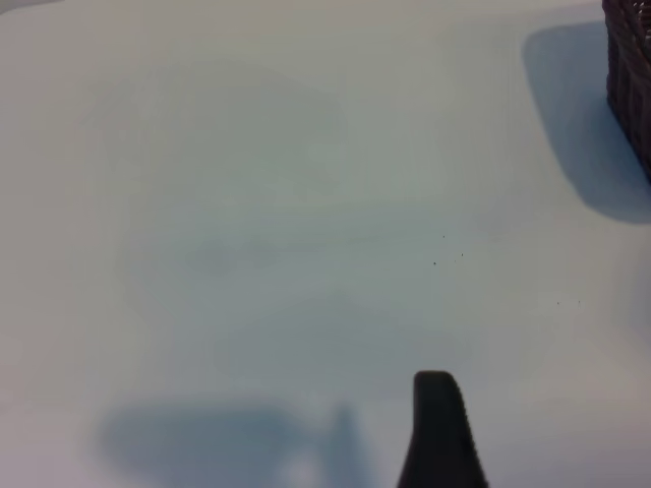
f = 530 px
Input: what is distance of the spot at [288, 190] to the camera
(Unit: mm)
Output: 315 mm.
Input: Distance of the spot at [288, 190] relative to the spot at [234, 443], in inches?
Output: 5.6 in.
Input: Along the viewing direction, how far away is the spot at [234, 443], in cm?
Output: 24.3 cm.
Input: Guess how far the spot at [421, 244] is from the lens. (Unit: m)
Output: 0.291 m.
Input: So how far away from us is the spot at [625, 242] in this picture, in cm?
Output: 28.6 cm.
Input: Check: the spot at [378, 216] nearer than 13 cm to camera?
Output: No.
